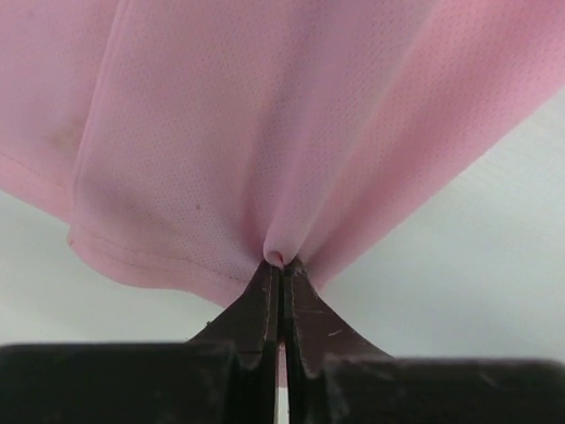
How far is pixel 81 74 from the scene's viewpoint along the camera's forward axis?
0.121 meters

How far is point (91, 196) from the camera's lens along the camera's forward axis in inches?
5.57

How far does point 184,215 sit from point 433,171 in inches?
3.02

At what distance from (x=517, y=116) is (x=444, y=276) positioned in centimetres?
5.8

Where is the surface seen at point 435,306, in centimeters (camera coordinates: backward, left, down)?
(-14.7, -5.3, 3.3)

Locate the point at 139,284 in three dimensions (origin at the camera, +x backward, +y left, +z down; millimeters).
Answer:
(-159, 54, 27)

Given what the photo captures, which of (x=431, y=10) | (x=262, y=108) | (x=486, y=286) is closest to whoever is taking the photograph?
(x=431, y=10)

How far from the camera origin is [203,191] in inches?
5.18

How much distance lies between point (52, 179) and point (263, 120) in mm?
82

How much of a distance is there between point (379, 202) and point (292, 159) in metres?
0.028

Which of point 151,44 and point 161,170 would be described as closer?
point 151,44

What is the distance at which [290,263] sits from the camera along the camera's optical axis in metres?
0.137

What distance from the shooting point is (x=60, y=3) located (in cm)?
11.0

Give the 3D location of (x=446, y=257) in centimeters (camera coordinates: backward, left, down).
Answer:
(-13.2, -5.1, 1.4)

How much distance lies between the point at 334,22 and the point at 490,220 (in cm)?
7.0

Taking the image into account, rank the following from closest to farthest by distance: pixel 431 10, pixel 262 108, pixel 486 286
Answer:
pixel 431 10 < pixel 262 108 < pixel 486 286

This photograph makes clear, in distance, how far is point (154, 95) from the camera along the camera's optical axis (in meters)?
0.118

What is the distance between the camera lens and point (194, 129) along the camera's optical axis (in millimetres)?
122

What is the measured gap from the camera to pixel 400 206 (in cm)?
12.1

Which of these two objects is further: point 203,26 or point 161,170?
point 161,170

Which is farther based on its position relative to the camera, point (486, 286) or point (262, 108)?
point (486, 286)

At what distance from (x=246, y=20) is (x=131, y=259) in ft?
0.309

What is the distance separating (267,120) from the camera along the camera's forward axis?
11.6 cm
